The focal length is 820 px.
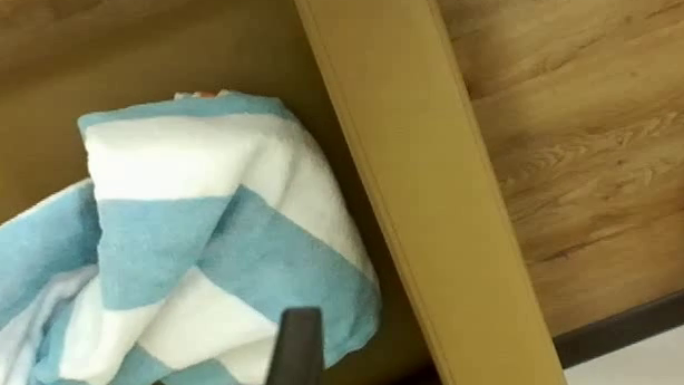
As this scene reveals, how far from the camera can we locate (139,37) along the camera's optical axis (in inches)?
36.42

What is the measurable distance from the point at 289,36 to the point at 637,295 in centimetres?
88.5

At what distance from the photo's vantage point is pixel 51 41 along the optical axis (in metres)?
1.358

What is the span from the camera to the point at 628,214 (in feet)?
4.646

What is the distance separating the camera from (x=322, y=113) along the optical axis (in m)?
0.915

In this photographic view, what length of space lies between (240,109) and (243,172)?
7.0 cm

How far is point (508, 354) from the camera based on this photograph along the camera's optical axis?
0.724 metres

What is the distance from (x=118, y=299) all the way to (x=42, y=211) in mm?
131

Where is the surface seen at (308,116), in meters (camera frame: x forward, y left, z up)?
(0.916, 0.036, 0.082)

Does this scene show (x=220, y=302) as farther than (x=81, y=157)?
No

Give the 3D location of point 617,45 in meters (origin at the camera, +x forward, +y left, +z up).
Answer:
(1.355, -0.459, 0.244)

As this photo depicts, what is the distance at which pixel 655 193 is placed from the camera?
4.621 ft

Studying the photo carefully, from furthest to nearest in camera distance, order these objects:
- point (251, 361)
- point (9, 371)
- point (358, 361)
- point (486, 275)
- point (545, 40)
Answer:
point (545, 40) > point (358, 361) > point (251, 361) > point (9, 371) > point (486, 275)

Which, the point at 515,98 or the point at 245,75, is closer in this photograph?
the point at 245,75

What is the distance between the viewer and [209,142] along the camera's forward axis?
2.558 ft

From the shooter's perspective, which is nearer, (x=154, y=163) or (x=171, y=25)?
(x=154, y=163)

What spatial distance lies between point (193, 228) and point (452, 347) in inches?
10.32

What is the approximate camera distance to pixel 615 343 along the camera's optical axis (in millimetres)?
1376

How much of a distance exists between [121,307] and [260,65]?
1.029 feet

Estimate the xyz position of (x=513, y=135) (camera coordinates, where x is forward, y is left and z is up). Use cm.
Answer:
(138.6, -29.2, 9.6)

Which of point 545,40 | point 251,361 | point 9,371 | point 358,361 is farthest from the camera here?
point 545,40

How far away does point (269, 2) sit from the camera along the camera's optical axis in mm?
896

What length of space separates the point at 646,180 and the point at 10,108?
1012 millimetres
